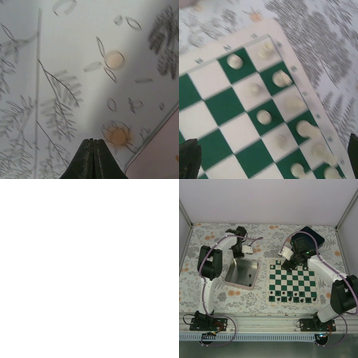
To line the gripper up with the board seen at (182, 92), it needs to move 0.111 m left.
The camera sees the board seen at (182, 92) at a depth of 0.185 m.
